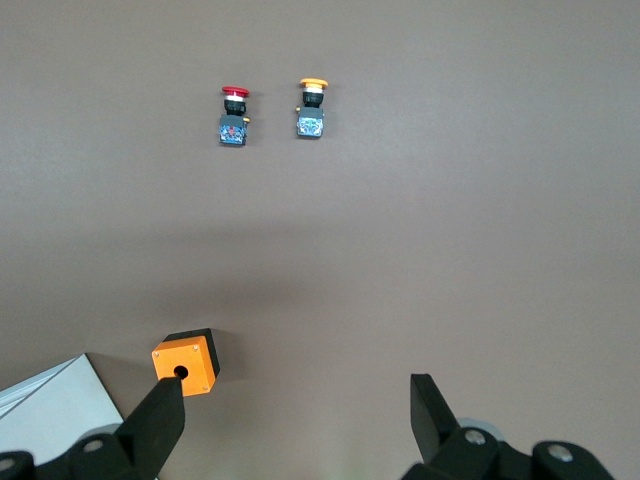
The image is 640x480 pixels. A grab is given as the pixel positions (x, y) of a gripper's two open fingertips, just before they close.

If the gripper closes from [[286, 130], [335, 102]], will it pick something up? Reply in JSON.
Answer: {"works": true}

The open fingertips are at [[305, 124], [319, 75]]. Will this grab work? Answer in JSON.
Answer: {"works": false, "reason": "finger_hits_object"}

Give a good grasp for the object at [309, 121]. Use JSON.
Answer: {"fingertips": [[290, 107], [330, 111]]}

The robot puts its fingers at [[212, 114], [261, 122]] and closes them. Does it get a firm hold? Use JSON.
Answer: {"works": true}

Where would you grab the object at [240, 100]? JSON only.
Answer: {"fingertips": [[217, 116], [256, 120]]}

